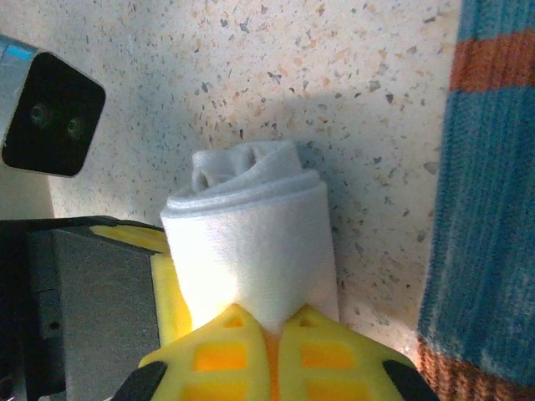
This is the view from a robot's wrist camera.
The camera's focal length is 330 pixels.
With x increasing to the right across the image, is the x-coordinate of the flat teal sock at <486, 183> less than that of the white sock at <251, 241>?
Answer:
no
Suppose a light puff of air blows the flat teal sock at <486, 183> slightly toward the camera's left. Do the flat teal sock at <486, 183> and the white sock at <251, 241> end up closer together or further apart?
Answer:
closer together
